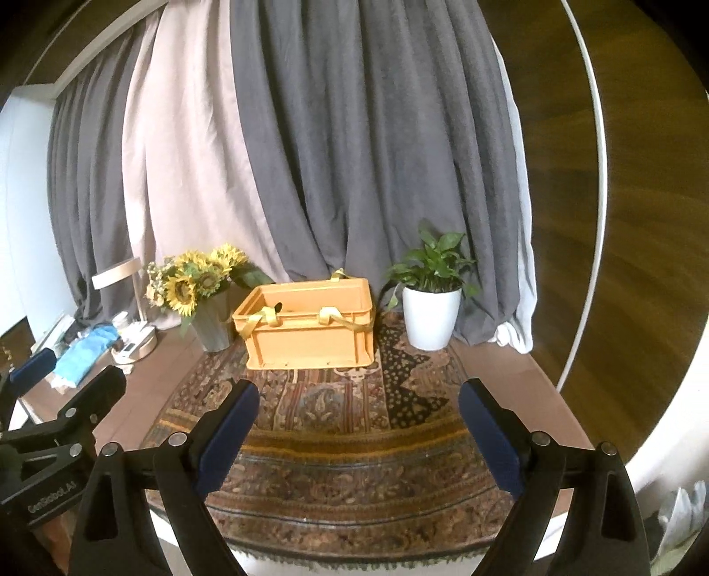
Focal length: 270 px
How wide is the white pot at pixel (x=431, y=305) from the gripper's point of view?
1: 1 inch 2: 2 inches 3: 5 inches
3
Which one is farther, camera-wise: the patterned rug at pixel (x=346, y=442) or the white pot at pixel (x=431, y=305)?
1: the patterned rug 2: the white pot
2
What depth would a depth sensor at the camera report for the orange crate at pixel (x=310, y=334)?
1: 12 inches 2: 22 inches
2
